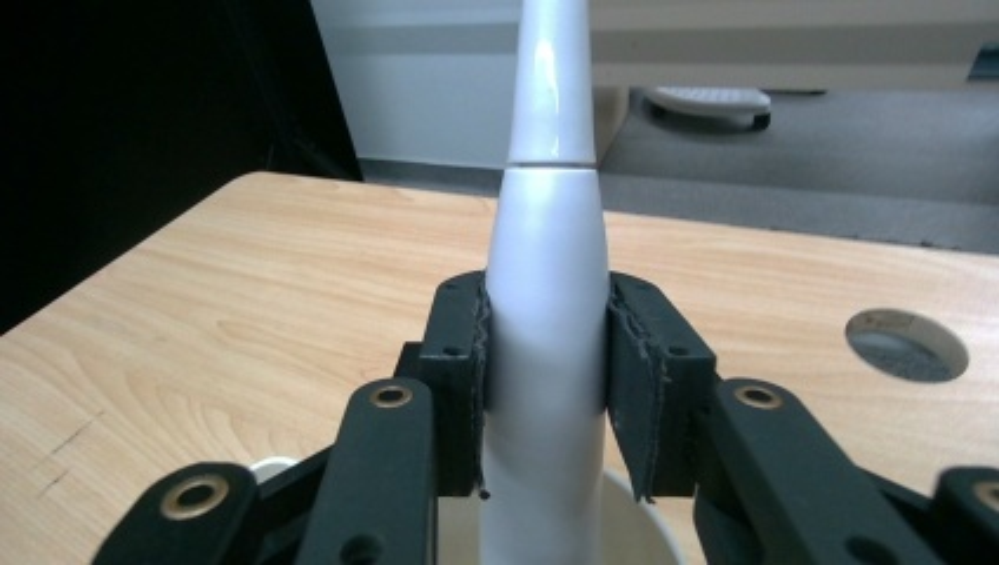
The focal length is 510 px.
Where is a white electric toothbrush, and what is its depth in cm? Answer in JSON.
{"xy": [545, 274], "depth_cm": 9.1}
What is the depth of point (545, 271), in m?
0.091
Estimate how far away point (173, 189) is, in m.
1.187
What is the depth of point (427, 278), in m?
0.343
